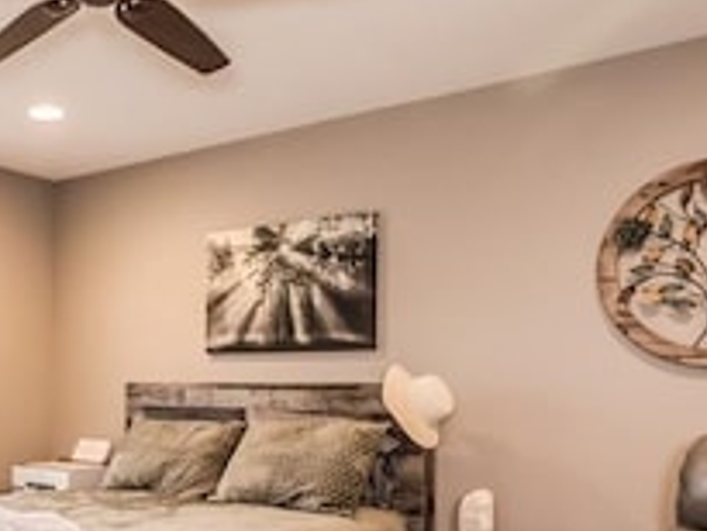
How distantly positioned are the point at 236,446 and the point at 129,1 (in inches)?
88.8

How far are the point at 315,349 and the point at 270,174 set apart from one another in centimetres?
94

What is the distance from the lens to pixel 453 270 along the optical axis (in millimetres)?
3993

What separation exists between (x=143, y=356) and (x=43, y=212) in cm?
120

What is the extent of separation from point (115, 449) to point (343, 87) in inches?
81.9

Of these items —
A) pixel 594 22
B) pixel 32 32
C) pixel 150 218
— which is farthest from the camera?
pixel 150 218

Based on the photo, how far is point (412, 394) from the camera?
3.64 metres

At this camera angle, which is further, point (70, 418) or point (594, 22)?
point (70, 418)

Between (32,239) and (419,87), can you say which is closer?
(419,87)

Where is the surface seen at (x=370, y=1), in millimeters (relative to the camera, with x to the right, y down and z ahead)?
(5, -852, 3065)

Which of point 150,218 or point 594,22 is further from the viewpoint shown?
point 150,218

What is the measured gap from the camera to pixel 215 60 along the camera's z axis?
267 cm

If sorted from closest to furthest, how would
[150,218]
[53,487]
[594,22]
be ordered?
[594,22] → [53,487] → [150,218]

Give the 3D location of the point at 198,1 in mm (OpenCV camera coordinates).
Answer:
(-546, -862, 2915)

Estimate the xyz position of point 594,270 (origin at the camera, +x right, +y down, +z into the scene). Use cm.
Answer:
(87, 5, 370)

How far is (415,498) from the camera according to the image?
3.79 metres

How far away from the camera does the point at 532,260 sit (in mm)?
3832

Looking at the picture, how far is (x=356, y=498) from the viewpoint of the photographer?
353cm

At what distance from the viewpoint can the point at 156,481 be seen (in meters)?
3.76

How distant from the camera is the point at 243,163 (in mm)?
4555

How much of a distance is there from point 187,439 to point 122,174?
180cm

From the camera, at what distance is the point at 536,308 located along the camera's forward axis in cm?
380

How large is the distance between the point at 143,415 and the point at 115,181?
143 cm
